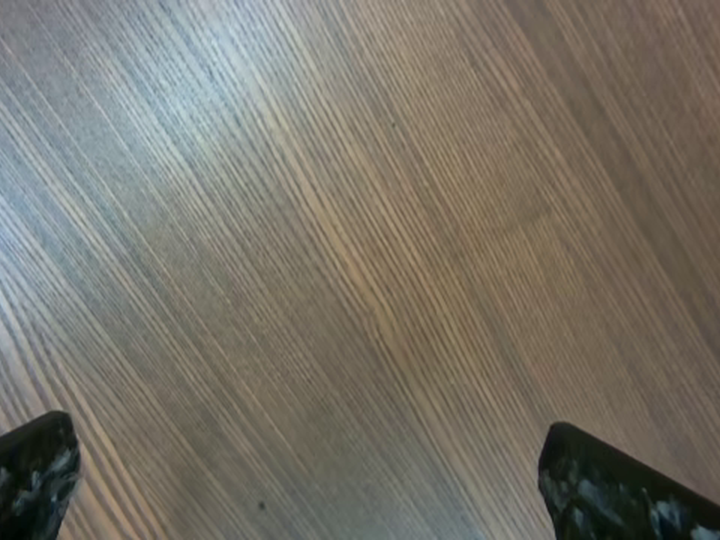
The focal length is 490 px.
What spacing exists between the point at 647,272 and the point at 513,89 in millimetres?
109

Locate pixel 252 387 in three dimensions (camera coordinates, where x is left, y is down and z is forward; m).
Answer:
(0.048, 0.052, 0.213)

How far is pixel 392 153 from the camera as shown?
0.717ft

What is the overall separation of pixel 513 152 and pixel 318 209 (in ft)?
0.307

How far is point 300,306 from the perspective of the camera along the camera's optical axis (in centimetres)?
21.5

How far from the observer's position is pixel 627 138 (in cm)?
23.9

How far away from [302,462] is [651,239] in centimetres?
19.6

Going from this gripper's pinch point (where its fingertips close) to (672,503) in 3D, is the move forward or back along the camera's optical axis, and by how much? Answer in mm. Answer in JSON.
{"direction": "back", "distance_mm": 27}

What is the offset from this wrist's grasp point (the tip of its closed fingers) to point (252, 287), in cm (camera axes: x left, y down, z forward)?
(3.8, -2.6, 11.6)

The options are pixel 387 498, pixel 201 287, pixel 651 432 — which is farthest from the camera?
pixel 651 432

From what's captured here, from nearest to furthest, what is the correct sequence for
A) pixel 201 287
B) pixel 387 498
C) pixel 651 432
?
pixel 201 287
pixel 387 498
pixel 651 432

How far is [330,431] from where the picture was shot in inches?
8.70

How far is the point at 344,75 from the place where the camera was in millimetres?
212

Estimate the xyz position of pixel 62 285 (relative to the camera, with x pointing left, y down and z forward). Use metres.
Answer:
(0.126, 0.007, 0.195)

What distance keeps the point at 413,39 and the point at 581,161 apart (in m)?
0.096

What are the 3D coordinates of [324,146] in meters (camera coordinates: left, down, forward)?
(0.016, -0.054, 0.213)

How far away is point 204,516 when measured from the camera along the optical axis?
0.698 feet

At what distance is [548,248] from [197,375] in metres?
0.171

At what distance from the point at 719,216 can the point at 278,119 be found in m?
0.217

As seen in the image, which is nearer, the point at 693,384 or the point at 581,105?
the point at 581,105

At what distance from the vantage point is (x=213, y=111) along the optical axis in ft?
0.665

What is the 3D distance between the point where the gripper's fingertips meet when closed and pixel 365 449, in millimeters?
139

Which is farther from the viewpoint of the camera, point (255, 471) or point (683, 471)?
point (683, 471)

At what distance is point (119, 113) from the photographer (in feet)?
0.641

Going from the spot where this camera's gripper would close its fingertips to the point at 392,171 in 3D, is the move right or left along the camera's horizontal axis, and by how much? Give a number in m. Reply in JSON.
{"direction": "right", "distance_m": 0.023}

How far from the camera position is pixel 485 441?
23.5 cm
